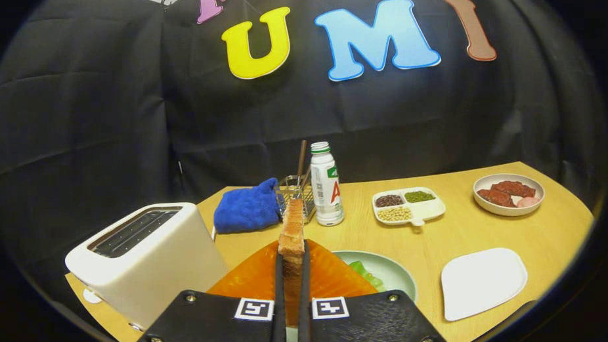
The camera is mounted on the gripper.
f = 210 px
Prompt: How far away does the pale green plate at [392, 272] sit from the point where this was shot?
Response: 0.264 metres.

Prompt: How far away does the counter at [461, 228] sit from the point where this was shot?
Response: 0.329 metres.

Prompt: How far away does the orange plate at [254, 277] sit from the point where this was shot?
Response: 0.094 metres.

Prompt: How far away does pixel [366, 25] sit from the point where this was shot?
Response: 0.504 metres.

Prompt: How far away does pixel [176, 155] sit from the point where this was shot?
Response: 0.996 metres.

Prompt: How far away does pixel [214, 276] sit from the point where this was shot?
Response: 0.259 metres.

